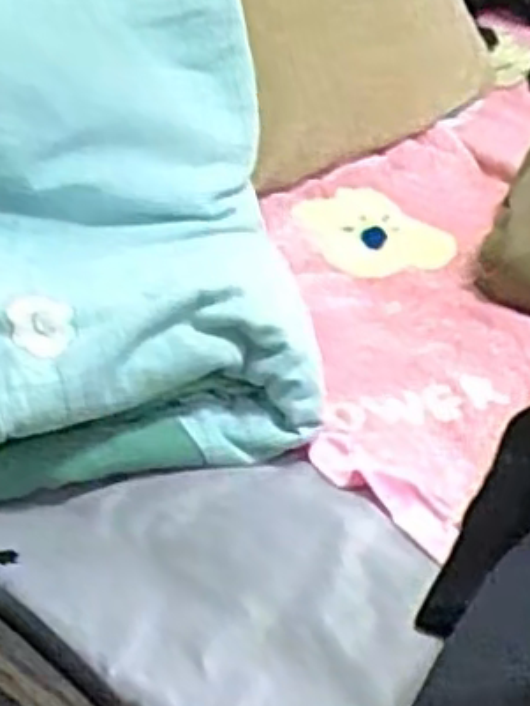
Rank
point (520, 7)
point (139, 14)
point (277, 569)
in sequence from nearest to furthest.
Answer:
1. point (277, 569)
2. point (139, 14)
3. point (520, 7)

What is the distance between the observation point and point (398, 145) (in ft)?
3.308

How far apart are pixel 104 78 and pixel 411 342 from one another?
30.3cm

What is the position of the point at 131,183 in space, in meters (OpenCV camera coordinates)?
(-0.100, -0.125, 0.819)

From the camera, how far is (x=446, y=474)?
658mm

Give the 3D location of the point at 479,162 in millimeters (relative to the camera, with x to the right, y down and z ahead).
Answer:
(191, -167, 966)

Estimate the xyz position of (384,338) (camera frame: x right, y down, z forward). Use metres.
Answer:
(0.089, -0.010, 0.791)

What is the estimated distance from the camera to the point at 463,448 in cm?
68.5

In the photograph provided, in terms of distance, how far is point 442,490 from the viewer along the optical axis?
2.107 ft

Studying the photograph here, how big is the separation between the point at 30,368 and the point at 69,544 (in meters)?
0.105

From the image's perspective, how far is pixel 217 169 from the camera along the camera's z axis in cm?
85.9

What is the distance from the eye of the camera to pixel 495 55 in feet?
3.671

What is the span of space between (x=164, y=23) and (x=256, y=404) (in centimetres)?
37.5

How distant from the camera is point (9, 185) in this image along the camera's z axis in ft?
2.536

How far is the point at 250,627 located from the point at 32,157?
379 millimetres

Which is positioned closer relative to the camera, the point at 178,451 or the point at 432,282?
the point at 178,451

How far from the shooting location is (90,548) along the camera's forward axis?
2.019 ft

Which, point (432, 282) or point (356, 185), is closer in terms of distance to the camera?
point (432, 282)

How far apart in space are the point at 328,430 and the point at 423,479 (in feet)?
0.230

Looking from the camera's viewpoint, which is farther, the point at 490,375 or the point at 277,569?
the point at 490,375

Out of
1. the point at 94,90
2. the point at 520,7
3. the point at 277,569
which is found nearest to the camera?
the point at 277,569

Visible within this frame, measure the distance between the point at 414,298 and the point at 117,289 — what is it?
253 mm

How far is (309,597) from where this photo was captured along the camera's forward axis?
59.1 centimetres
